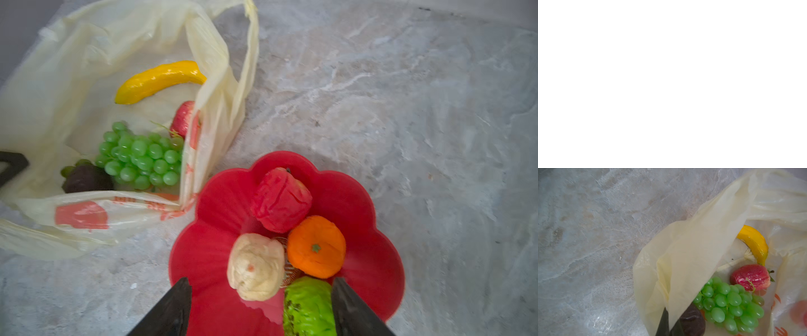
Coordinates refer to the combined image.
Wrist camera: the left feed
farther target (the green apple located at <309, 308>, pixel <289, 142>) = pixel <289, 142>
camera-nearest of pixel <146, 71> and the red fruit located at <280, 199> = red fruit located at <280, 199>
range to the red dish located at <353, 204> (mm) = 235
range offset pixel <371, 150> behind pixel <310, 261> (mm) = 79
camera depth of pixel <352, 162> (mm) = 288
